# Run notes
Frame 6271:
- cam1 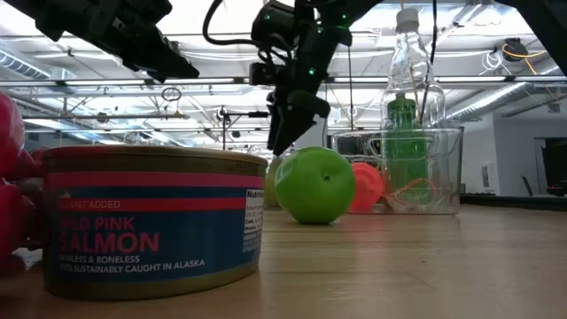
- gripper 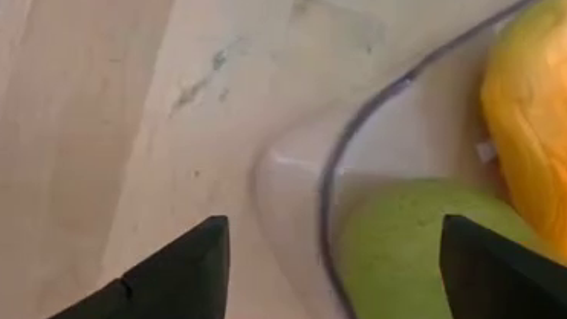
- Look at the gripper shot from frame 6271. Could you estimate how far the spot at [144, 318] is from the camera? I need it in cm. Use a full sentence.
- As far as I can tell, the spot at [144, 318] is 6.2 centimetres from the camera.
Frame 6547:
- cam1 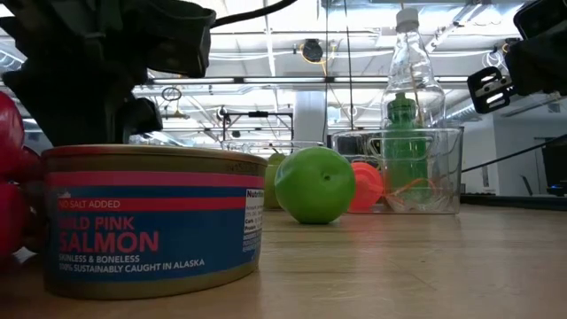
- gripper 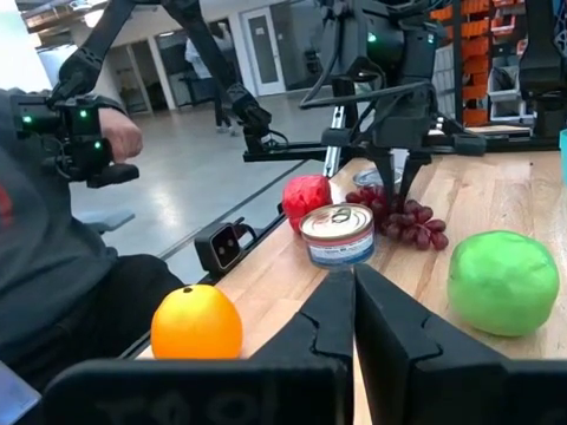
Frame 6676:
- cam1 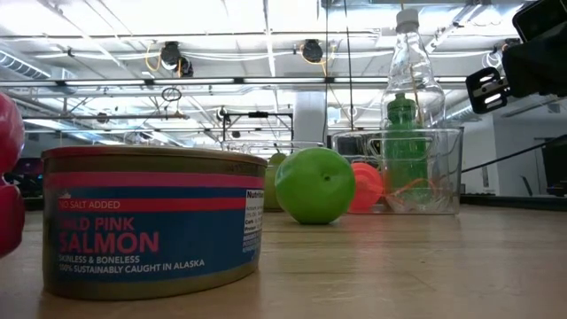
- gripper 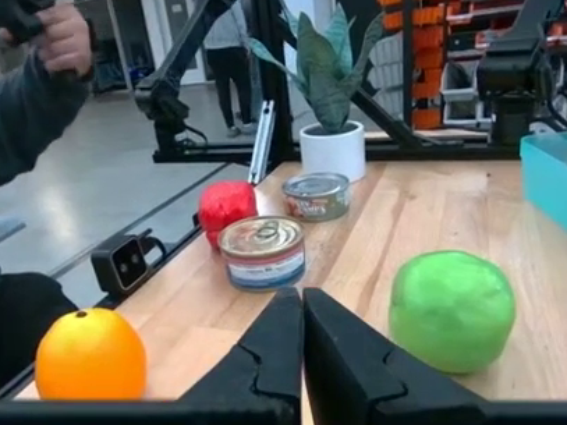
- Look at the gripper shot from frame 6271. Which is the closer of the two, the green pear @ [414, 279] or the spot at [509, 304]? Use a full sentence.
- Comparing the green pear @ [414, 279] and the spot at [509, 304], the smaller distance from the camera belongs to the spot at [509, 304].
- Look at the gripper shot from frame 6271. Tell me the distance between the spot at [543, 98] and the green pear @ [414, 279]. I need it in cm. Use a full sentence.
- A straight line from the spot at [543, 98] to the green pear @ [414, 279] would be 8.8 centimetres long.
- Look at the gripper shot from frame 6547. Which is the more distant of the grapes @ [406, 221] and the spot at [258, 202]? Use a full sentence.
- Seen from the camera, of the grapes @ [406, 221] and the spot at [258, 202] the further one is the spot at [258, 202].
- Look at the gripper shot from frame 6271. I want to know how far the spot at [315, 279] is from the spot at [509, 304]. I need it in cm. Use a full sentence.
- Taking depth into account, the spot at [315, 279] and the spot at [509, 304] are 13.5 centimetres apart.
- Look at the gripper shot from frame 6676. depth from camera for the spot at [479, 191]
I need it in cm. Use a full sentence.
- The range from the camera to the spot at [479, 191] is 58.5 centimetres.
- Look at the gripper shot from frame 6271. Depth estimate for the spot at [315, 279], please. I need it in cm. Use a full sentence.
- Measured from the camera, the spot at [315, 279] is 20.7 centimetres away.
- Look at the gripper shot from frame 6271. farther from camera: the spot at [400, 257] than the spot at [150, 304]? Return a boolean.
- true
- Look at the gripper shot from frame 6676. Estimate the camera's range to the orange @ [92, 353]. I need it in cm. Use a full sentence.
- The orange @ [92, 353] has a depth from the camera of 27.2 centimetres.
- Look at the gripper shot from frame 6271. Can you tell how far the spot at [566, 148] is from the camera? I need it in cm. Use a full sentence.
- The distance between the lens and the spot at [566, 148] is 18.6 centimetres.
